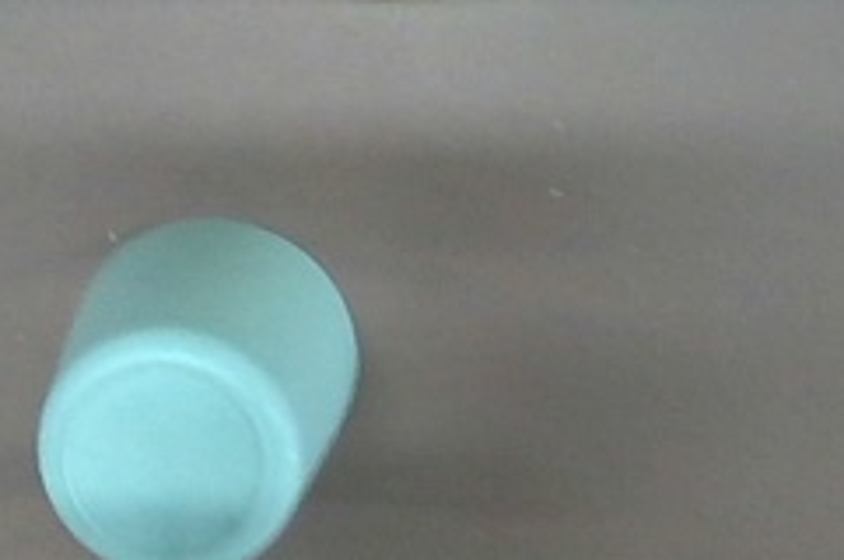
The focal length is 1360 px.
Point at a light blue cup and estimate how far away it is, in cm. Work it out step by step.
Pixel: (208, 376)
Endpoints: (68, 343), (324, 456)
Apparent size = √((324 − 68)² + (456 − 343)²) = 280 px
Actual size ≈ 6.0 cm
Distance = focal length × actual size ÷ apparent size = 1360 × 6.0 ÷ 280 = 29.1 cm
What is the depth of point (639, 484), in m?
0.360
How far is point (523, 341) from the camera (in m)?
0.354
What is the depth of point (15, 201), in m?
0.357
